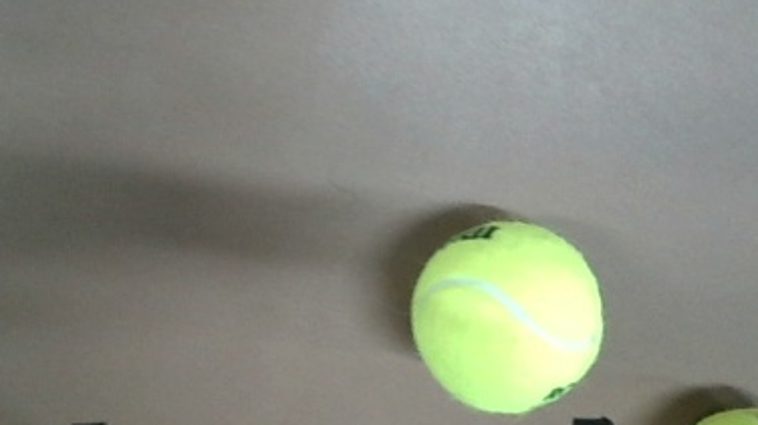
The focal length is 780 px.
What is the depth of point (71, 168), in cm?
28.3
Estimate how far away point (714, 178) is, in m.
0.315
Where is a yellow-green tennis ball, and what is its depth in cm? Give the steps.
Location: (509, 317)
Edges: (454, 235), (562, 396)
Span in pixels = sqrt((562 - 454)^2 + (396 - 235)^2) = 194 px
Actual span ≈ 6.5 cm
Depth = focal length * actual span / span in pixels = 780 * 6.5 / 194 = 26.1 cm
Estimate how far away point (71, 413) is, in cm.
30.1
